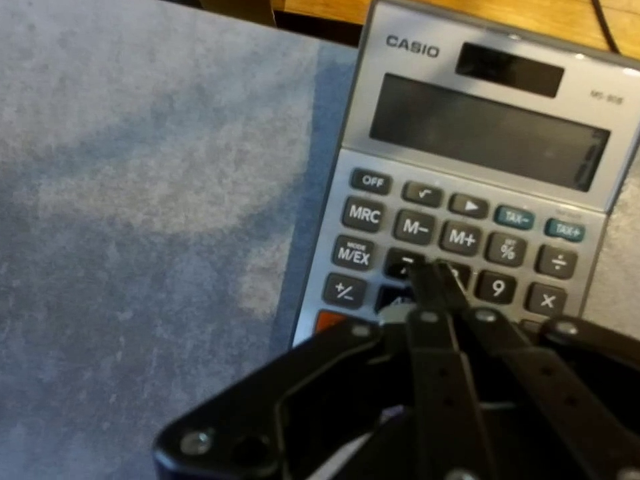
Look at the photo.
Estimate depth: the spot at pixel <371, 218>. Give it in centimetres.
I'd say 17.4 cm.
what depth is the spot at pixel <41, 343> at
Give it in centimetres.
Roughly 19.1 cm.
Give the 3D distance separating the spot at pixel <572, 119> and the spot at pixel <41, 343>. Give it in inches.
They're about 8.4 in apart.
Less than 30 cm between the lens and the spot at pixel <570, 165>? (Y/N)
Y
